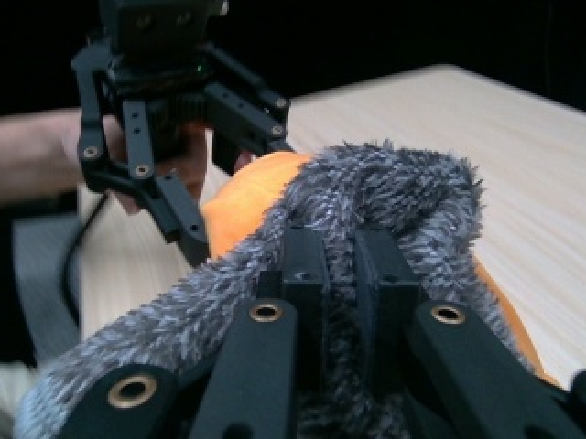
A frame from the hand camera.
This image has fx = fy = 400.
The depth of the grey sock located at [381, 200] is 11 centimetres.
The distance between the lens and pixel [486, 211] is 36 centimetres.
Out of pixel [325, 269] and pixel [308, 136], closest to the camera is pixel [325, 269].
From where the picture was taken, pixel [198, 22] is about 20 centimetres away.
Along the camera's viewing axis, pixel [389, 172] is 11 centimetres out.
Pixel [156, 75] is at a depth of 20 centimetres.
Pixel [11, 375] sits 35 centimetres from the camera.
